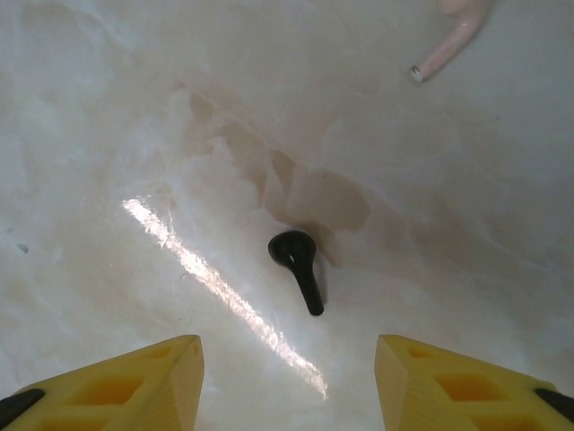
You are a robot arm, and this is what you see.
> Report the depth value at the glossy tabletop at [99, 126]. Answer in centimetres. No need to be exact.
around 14 cm
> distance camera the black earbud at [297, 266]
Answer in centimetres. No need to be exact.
around 12 cm
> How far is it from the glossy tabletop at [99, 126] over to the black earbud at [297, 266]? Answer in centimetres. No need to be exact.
around 9 cm
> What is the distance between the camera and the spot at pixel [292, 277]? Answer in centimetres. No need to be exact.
around 13 cm
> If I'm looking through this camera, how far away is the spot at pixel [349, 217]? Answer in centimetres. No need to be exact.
around 12 cm
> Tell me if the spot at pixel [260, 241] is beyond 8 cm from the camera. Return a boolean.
true
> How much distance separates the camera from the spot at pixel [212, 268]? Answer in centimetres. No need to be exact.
around 14 cm
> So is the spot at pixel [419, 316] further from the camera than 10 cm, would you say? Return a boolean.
true
